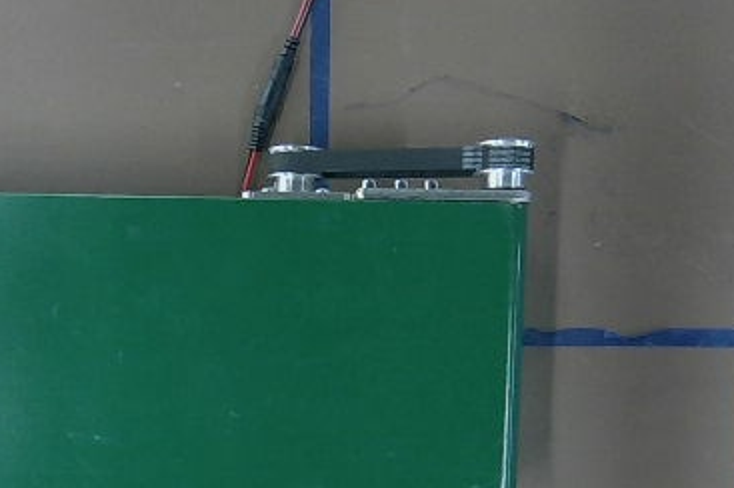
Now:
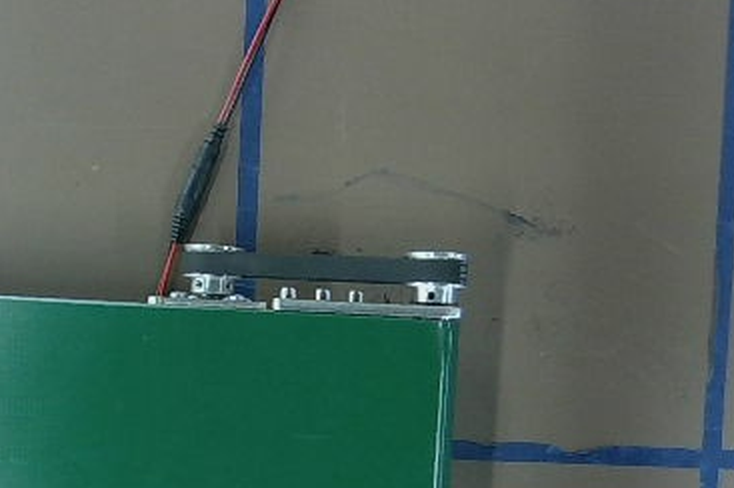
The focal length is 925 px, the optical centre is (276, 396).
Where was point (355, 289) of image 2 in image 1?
[429, 178]
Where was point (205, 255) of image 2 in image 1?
[287, 155]
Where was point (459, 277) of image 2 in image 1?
[526, 162]
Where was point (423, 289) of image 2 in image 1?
[493, 175]
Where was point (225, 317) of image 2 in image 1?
[309, 206]
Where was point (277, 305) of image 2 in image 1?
[360, 193]
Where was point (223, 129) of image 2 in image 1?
[295, 42]
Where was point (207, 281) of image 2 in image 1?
[289, 179]
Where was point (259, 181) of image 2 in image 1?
[328, 90]
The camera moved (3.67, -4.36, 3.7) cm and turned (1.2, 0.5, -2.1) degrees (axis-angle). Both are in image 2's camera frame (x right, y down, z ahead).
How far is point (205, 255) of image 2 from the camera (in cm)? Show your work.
Match in image 1: (287, 155)
Lens distortion: small
With the camera's turn undone = (287, 155) rotated by (-1.2, -0.5, 2.1) degrees = (287, 176)
Shift in x = 287 − 205 = 82 px
Pixels from centre = 287 − 276 = 11 px
Depth = (focal length × move right − pixels from centre × move ahead) ÷ shift = (925 × 3.67 − 11 × 3.7) ÷ 82 = (3394.75 − 40.7) ÷ 82 = 3354.05 ÷ 82 = 40.9 cm
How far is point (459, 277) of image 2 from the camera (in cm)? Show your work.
Match in image 1: (526, 162)
Lens distortion: small
With the camera's turn undone = (526, 162) rotated by (-1.2, -0.5, 2.1) degrees = (524, 192)
Shift in y = 192 − 277 = -85 px
Pixels from centre = 192 − 396 = -204 px
Depth = (focal length × move down − pixels from centre × move ahead) ÷ shift = (925 × (-4.36) − (-204) × 3.7) ÷ (-85) = (-4033 − (-754.8)) ÷ (-85) = -3278.2 ÷ (-85) = 38.6 cm
